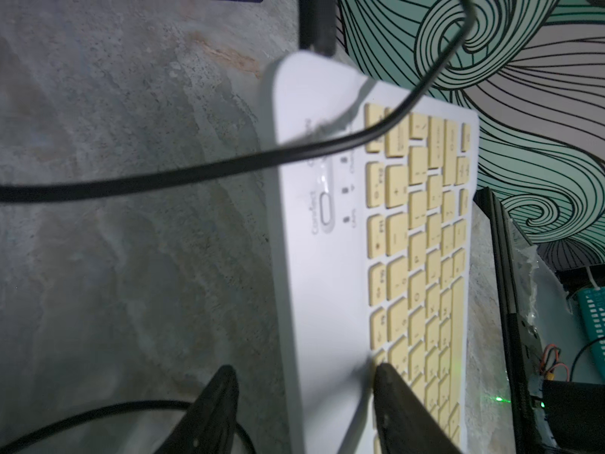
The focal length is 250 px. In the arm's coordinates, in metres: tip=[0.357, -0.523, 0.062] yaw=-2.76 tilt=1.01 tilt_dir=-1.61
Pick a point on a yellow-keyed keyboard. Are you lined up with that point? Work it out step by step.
Yellow-keyed keyboard: pixel (338, 275)
Spot straight below the gripper: (303, 375)
Gap right in the picture: about -0.011 m (as if seen from straight overhead; perspective puts the point's pixel right of the landing spot)
Gap up in the picture: about 0.026 m
Picture right, in the arm's axes = (cos(yaw), sin(yaw)) = (cos(-2.76), sin(-2.76)) = (-0.928, -0.372)
Picture up, in the arm's axes = (-sin(yaw), cos(yaw)) = (0.372, -0.928)
Move = gap right * picture right + gap up * picture up = -0.011 * (-0.928, -0.372) + 0.026 * (0.372, -0.928) = (0.020, -0.020) m
New position = tip + move = (0.357, -0.523) + (0.020, -0.020) = (0.377, -0.543) m
Length of the move = sqrt(0.020^2 + (-0.020)^2) = 0.028 m
Lined up (within 0.02 m)? 0.028 >= 0.02, so no
